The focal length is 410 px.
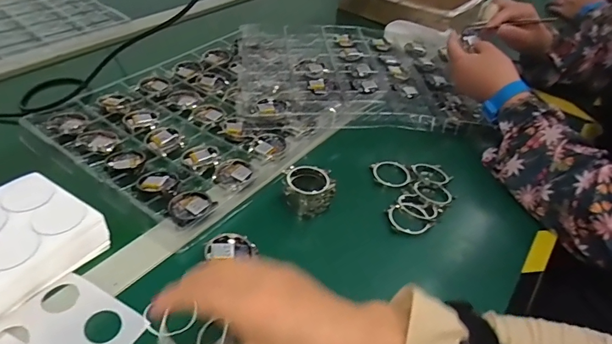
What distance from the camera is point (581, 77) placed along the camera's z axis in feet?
2.335

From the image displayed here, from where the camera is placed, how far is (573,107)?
70.2 cm

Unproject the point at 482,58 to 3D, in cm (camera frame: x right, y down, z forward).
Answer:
(25.1, -16.1, 58.7)

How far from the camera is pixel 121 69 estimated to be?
0.848 m

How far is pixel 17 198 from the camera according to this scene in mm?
398

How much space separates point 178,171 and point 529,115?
1.416 ft

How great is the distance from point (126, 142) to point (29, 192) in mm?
132

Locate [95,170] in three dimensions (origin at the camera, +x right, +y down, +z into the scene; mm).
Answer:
(-238, -2, 468)

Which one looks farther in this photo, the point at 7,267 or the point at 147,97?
the point at 147,97

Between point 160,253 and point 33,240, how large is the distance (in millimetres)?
108

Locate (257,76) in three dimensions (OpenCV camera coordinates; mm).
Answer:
(-76, -151, 655)

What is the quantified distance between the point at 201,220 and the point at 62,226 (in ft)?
0.414

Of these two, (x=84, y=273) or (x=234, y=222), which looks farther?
(x=234, y=222)

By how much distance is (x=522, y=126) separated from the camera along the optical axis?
1.678 ft

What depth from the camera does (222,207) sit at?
0.452 m

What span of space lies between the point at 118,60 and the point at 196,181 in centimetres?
50.8

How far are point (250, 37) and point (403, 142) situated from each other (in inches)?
13.70

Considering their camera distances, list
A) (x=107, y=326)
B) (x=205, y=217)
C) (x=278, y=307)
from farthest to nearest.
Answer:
(x=205, y=217) → (x=107, y=326) → (x=278, y=307)

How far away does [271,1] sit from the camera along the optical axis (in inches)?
49.49

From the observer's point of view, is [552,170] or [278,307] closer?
[278,307]

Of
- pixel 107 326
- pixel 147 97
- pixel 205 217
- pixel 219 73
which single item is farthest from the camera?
pixel 219 73

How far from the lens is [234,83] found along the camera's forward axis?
64.9cm

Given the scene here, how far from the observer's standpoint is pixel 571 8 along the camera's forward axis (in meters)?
1.081
